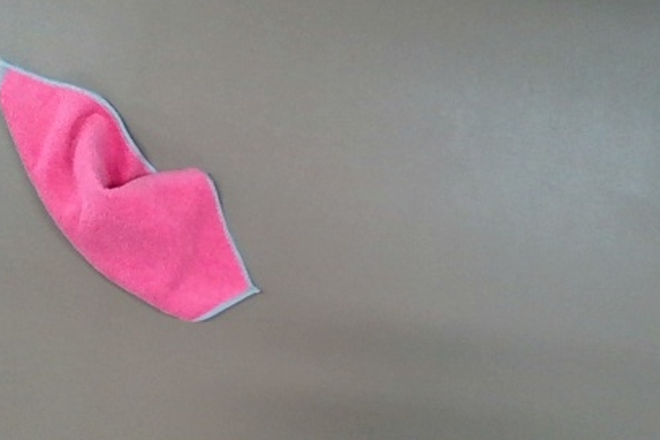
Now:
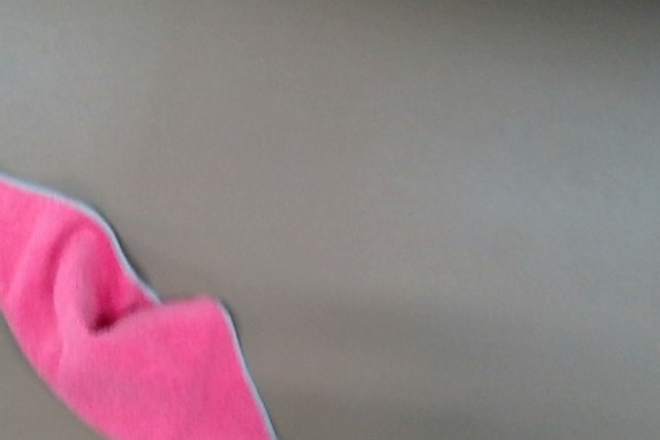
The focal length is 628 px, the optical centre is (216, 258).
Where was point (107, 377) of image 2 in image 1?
[117, 231]
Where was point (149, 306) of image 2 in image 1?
[149, 174]
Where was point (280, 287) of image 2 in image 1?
[252, 159]
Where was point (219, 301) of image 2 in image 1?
[205, 172]
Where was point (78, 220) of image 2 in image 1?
[92, 107]
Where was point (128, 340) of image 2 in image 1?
[134, 196]
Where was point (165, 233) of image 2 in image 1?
[161, 117]
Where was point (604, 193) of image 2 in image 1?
[504, 80]
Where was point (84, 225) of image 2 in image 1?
[97, 111]
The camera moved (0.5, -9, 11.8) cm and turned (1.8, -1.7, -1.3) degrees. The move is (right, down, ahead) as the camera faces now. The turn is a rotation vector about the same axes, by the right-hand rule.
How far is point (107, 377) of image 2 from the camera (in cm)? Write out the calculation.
Match in image 1: (117, 231)
Lens distortion: small
With the camera's turn undone = (117, 231) rotated by (-1.8, 1.7, 1.3) degrees = (137, 249)
Shift in y = 249 - 377 = -128 px
Pixels from centre = 249 - 258 = -9 px
Depth = (focal length * move down - pixels from centre * move ahead) / shift = (628 * (-9) - (-9) * 11.8) / (-128) = (-5652 - (-106.2)) / (-128) = -5545.8 / (-128) = 43.3 cm
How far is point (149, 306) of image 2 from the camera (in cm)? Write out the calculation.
Match in image 1: (149, 174)
Lens distortion: small
With the camera's turn undone = (149, 174) rotated by (-1.8, 1.7, 1.3) degrees = (170, 193)
Shift in y = 193 - 306 = -113 px
Pixels from centre = 193 - 258 = -65 px
Depth = (focal length * move down - pixels from centre * move ahead) / shift = (628 * (-9) - (-65) * 11.8) / (-113) = (-5652 - (-767)) / (-113) = -4885 / (-113) = 43.2 cm
